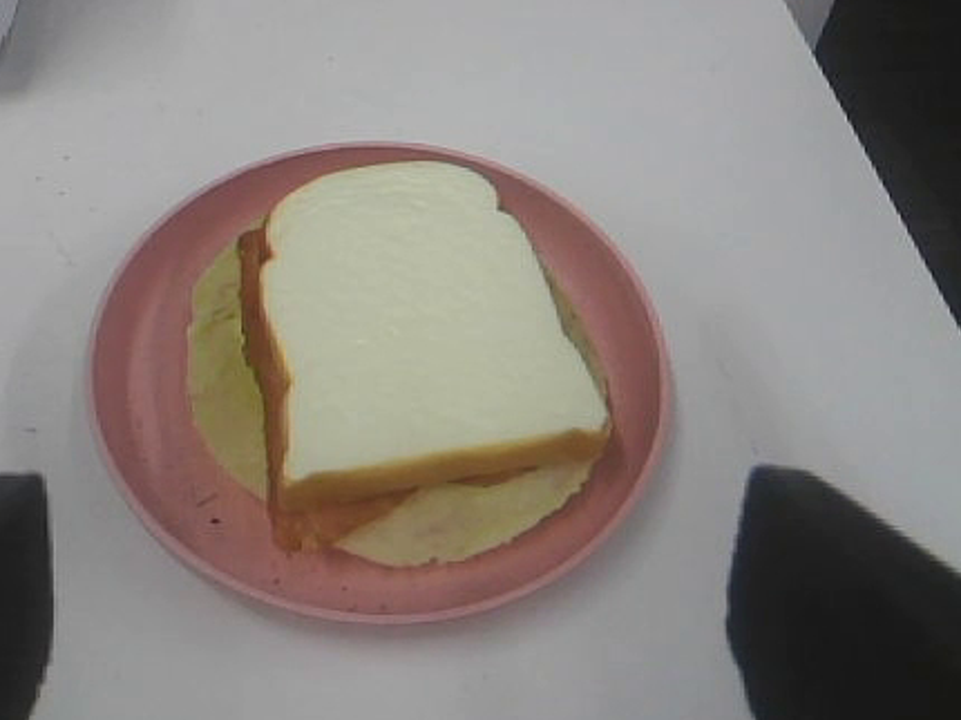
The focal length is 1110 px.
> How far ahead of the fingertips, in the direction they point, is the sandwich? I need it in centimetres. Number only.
23.8
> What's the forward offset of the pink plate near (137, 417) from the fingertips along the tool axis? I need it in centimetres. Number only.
25.2
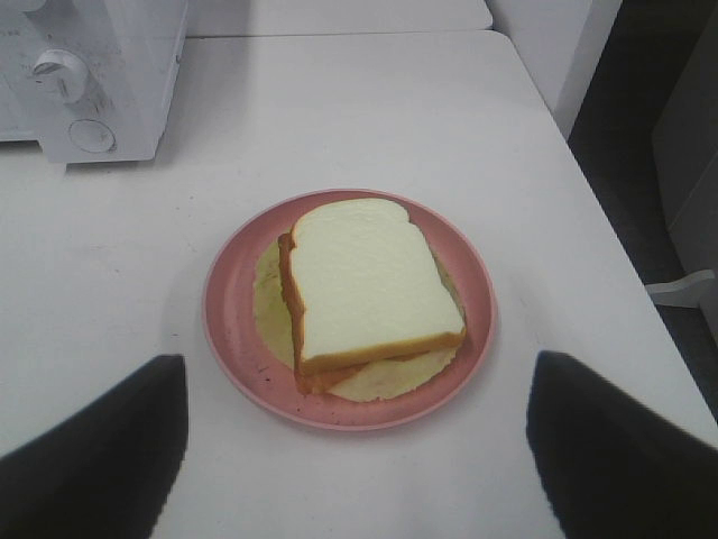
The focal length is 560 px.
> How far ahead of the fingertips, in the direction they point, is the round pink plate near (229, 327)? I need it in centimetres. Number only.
25.1
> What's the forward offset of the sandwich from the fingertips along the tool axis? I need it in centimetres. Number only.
24.1
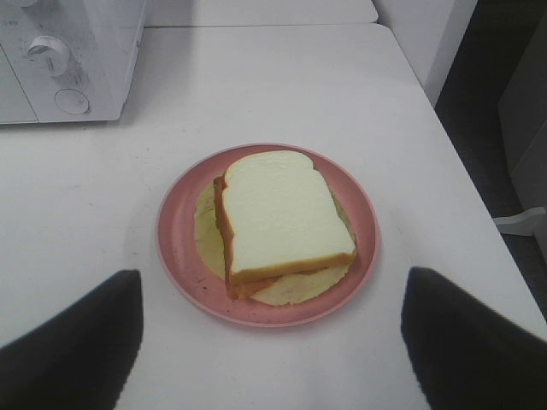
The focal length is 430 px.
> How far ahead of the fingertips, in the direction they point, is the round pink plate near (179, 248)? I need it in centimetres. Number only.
25.2
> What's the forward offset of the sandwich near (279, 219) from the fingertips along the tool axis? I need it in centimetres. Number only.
23.7
